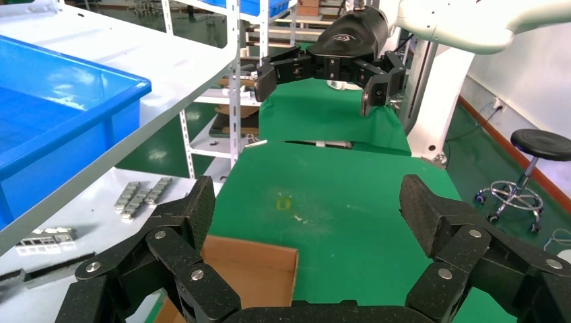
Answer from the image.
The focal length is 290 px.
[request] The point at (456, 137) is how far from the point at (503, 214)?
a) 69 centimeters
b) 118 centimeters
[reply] b
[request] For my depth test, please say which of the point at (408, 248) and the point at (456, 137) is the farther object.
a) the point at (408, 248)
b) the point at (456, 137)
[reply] b
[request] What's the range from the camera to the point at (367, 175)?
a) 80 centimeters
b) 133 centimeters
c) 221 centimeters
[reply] a
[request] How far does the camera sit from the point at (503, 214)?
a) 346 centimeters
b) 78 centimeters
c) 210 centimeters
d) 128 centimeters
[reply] c
